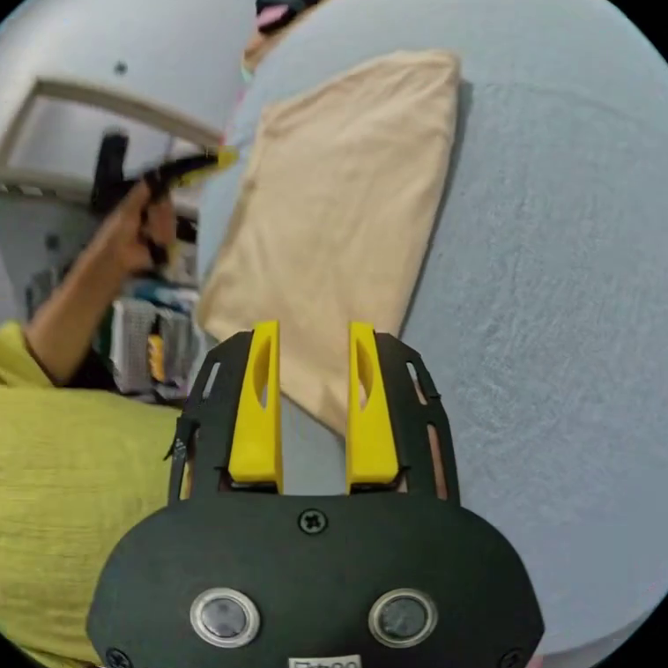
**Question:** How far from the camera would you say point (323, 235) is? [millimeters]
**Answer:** 269

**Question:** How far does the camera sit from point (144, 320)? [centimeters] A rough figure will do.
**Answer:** 110

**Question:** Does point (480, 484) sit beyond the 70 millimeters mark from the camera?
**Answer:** yep

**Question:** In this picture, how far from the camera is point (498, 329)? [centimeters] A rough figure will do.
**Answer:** 19

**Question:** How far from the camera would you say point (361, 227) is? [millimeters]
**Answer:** 244

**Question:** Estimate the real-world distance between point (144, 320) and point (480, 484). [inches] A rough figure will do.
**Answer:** 59

